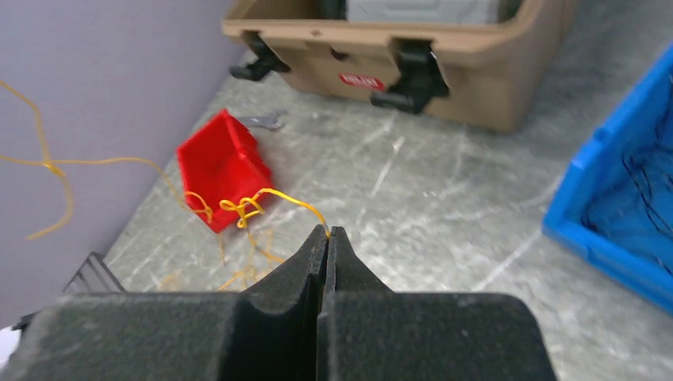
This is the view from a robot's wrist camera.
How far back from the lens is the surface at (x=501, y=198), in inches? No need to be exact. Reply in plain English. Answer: Looking through the camera, the surface at (x=501, y=198) is about 15in away.
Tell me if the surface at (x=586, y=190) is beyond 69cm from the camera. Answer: no
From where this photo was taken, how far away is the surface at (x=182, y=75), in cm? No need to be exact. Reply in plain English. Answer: Measured from the camera, the surface at (x=182, y=75) is 77cm away.
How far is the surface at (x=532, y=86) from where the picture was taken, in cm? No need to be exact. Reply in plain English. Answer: Measured from the camera, the surface at (x=532, y=86) is 40cm away.
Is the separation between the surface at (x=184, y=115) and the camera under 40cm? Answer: no
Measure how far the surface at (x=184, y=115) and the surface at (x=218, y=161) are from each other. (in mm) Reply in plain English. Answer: The distance from the surface at (x=184, y=115) to the surface at (x=218, y=161) is 227mm.
